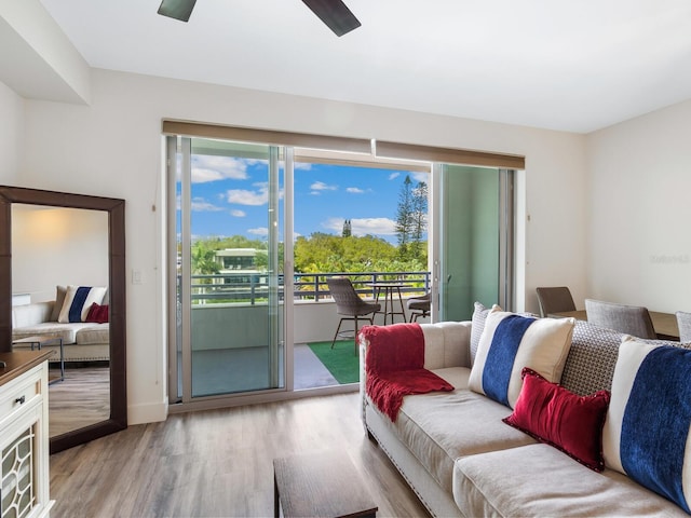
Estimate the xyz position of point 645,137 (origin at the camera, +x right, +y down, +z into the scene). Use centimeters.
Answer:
(280, -113, 352)

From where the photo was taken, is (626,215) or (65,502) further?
(626,215)

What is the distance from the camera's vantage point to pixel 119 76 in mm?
2695

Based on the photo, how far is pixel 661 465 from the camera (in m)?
1.17

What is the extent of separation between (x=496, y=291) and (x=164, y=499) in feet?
11.0

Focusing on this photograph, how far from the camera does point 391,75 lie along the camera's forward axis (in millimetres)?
2760

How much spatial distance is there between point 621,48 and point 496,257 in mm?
2067

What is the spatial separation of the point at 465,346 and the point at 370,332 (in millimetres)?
701

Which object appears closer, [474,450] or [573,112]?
[474,450]

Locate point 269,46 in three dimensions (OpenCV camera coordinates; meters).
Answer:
(-0.48, -1.34, 2.39)

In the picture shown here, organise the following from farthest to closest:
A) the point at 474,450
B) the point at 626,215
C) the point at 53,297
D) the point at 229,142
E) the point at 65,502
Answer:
the point at 626,215, the point at 229,142, the point at 53,297, the point at 65,502, the point at 474,450

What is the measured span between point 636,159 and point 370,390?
134 inches

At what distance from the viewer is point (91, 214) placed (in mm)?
2541

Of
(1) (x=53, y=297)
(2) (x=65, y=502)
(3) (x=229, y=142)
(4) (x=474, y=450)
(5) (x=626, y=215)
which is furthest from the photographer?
(5) (x=626, y=215)

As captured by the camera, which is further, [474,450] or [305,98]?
[305,98]

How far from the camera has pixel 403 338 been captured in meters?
2.45

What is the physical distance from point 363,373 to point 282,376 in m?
1.00

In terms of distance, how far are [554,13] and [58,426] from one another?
377 centimetres

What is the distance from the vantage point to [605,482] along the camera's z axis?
125 cm

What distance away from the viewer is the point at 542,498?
3.85 feet

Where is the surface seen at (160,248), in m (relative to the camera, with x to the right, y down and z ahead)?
(-1.38, -0.08, 2.81)

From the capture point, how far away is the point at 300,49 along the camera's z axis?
2.42 m

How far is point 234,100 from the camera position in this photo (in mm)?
2949
